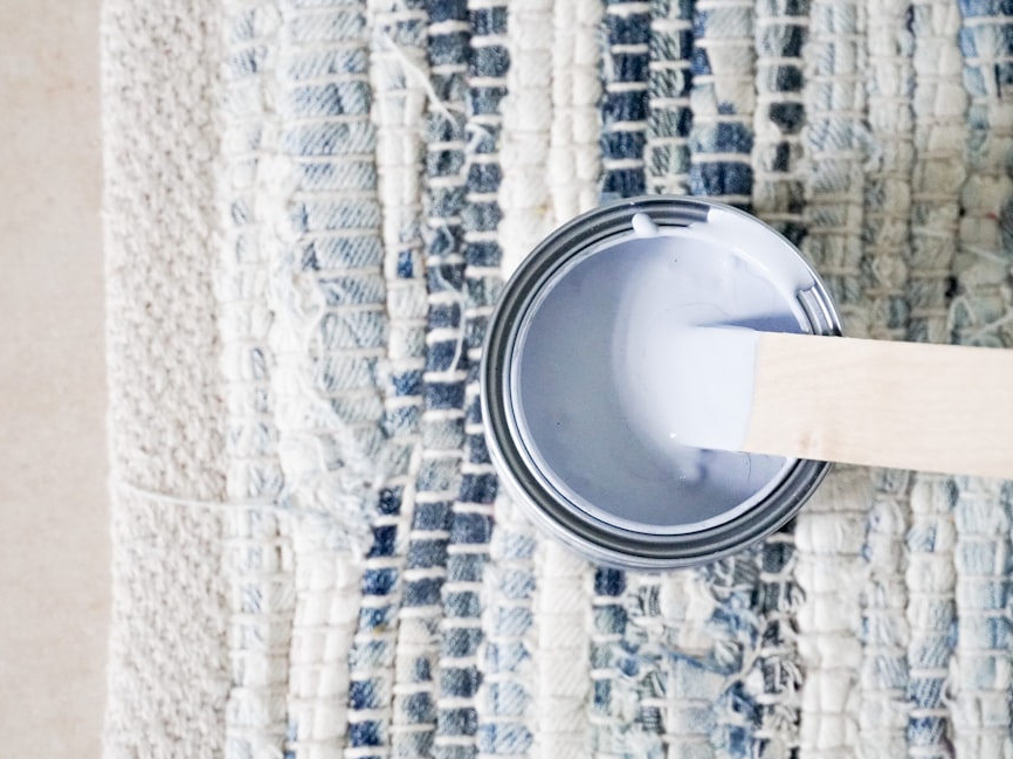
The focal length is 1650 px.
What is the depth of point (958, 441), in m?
0.411
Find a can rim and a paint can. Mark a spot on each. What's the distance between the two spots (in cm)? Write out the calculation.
Can rim: at (557, 504), depth ≈ 46.0 cm
Paint can: at (600, 379), depth ≈ 46.8 cm
Offset across the image ≈ 3.7 cm
Depth offset = 46.8 - 46.0 = 0.8 cm
Straight-line distance = sqrt(offset across the image^2 + depth offset^2) = sqrt(3.7^2 + 0.8^2) = 3.8 cm
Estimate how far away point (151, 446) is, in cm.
50.5
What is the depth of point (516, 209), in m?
0.500
